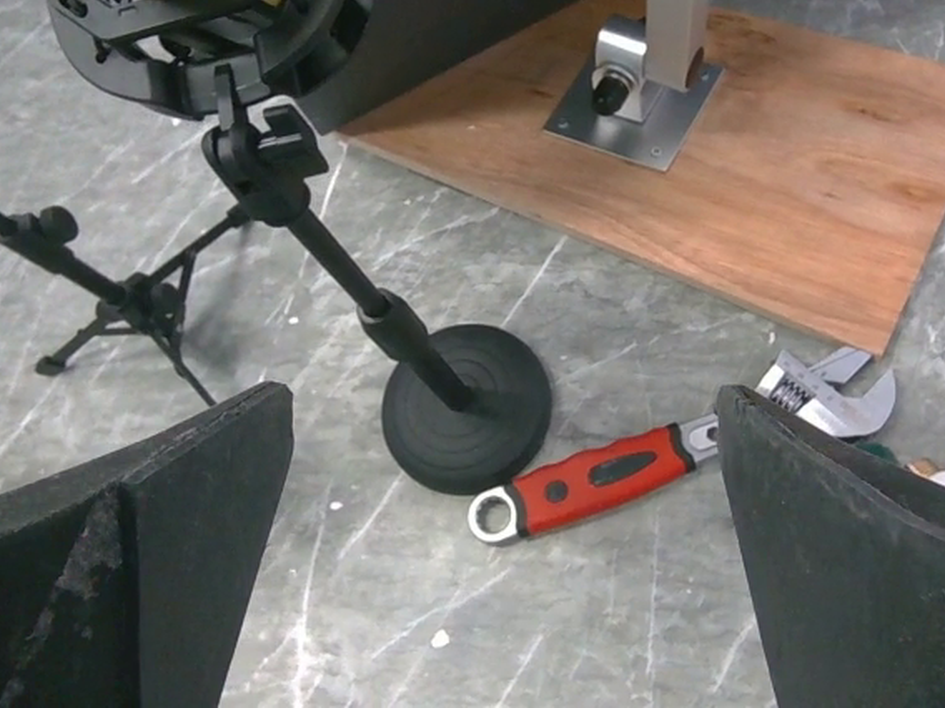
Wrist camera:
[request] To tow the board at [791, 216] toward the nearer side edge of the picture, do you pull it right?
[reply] yes
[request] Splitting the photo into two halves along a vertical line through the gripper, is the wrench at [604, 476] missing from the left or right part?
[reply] left
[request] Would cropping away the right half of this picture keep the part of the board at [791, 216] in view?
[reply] no
